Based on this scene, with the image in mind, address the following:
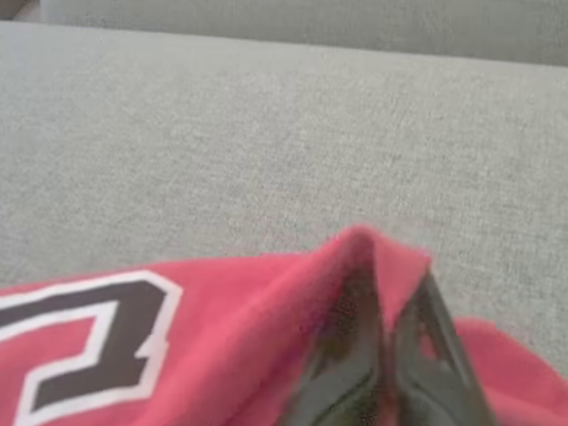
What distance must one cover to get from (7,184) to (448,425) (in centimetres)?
20.9

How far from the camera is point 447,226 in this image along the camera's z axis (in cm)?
18.3

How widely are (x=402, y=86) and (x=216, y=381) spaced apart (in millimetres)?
184

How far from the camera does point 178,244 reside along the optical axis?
0.20m

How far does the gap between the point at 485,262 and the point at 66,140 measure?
0.17 m

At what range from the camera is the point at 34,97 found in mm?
285

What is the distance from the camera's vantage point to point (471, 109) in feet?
0.76

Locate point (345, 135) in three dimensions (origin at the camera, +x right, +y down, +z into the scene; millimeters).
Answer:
(23, -29, 228)

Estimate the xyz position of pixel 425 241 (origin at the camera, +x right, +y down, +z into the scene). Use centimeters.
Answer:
(4.3, 0.9, 18.0)

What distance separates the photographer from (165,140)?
24.3 centimetres

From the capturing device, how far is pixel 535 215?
18.1 centimetres

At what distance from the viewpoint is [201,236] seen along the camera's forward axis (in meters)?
0.20

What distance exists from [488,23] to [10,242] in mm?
316

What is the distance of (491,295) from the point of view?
6.37 inches

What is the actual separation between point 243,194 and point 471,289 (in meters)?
0.09

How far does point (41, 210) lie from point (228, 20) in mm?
280

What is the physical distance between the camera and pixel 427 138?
0.22m

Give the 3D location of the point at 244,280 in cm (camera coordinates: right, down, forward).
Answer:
(-0.6, 1.2, 10.4)
